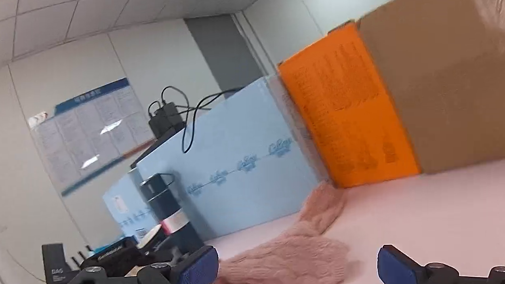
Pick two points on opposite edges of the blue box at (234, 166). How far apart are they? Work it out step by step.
Real span: about 27.8 cm
Opposite edges: (202, 115), (268, 220)
Span in pixels = sqrt((268 - 202)^2 + (220 - 115)^2) = 124 px
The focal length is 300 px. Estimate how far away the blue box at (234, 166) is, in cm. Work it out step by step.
Depth = focal length * real span / span in pixels = 300 * 27.8 / 124 = 67.3 cm
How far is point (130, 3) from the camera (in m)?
2.368
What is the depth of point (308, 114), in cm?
59.3
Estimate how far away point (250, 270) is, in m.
0.369
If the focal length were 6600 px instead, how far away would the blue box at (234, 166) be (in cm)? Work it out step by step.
Depth = focal length * real span / span in pixels = 6600 * 27.8 / 124 = 1479.7 cm
